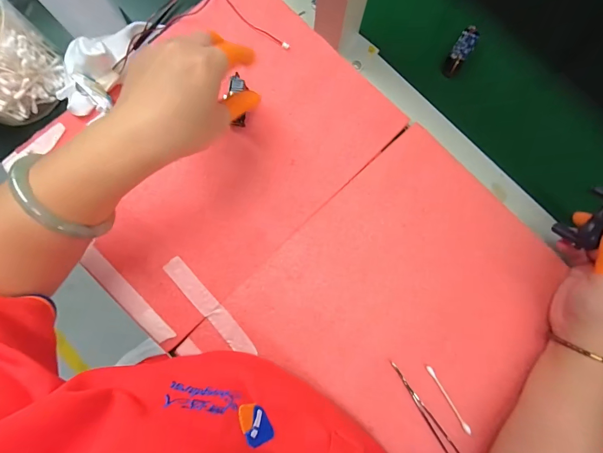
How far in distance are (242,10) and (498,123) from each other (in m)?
0.511

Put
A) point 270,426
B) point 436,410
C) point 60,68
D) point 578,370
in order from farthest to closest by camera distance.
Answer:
point 60,68, point 436,410, point 578,370, point 270,426

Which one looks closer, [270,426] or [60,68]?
[270,426]

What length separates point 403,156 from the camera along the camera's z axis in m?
0.336

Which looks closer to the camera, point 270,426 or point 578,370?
point 270,426

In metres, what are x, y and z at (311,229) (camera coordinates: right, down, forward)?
(0.011, 0.003, 0.329)

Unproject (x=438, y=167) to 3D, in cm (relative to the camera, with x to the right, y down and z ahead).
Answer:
(14.7, -6.3, 33.3)

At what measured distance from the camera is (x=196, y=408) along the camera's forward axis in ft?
0.597

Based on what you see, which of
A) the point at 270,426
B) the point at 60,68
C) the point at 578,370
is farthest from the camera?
the point at 60,68

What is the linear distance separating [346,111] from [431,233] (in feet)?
0.526

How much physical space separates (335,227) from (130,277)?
21.4 centimetres

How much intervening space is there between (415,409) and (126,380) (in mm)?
262

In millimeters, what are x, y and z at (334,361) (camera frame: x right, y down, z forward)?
(33, 135, 311)

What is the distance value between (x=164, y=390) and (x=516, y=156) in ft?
2.133

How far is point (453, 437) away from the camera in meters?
0.301

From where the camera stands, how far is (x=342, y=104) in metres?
0.341

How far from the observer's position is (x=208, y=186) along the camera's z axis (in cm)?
32.8

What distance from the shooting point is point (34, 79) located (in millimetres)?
324

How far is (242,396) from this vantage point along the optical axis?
20.3cm

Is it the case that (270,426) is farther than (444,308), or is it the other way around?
(444,308)

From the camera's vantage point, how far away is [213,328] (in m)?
0.315

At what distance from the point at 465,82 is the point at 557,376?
1.930ft

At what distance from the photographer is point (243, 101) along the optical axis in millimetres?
271
